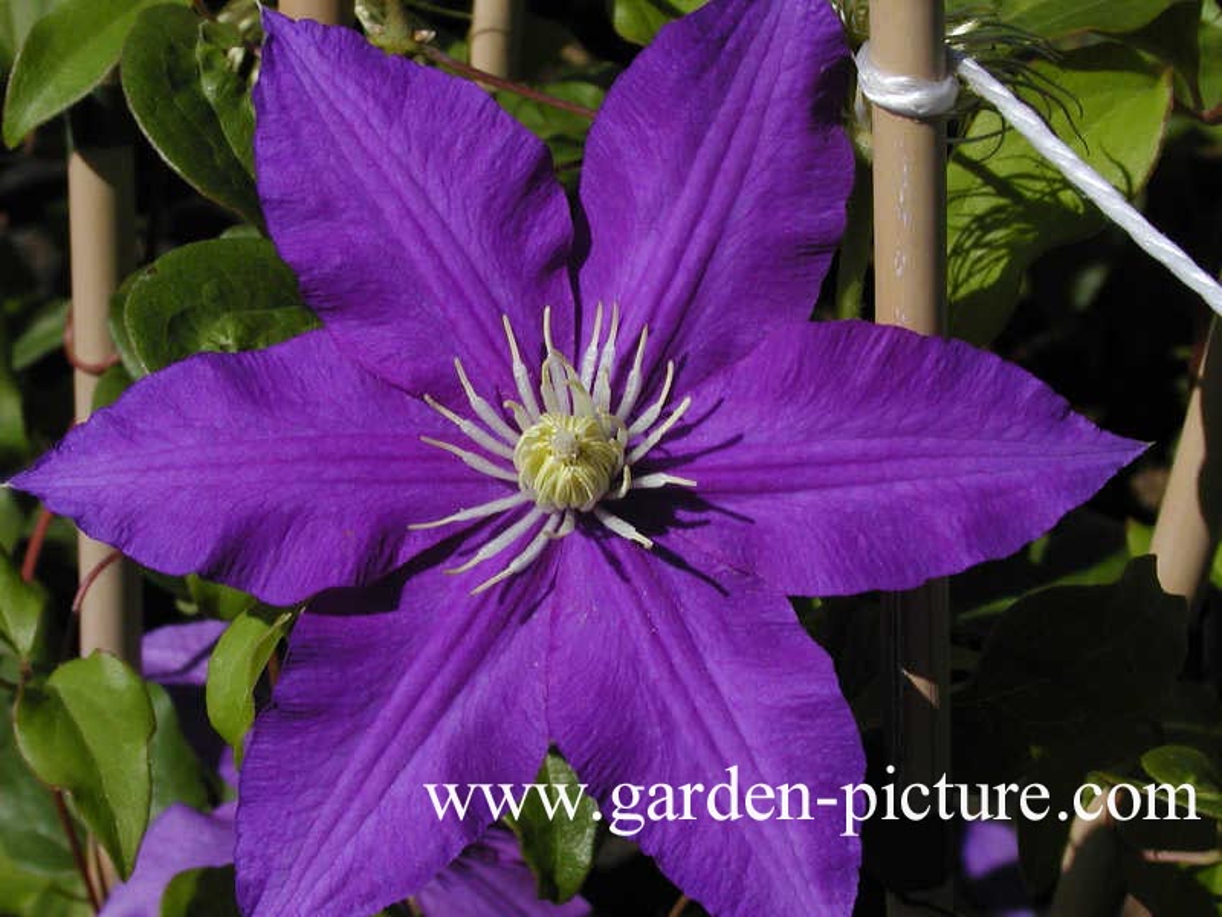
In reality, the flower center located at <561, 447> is 36 mm wide.
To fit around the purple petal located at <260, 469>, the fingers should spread 32 mm.
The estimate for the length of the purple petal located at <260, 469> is 63 mm.
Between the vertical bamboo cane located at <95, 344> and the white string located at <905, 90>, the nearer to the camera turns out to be the white string.
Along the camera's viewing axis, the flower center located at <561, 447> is 314 mm out.
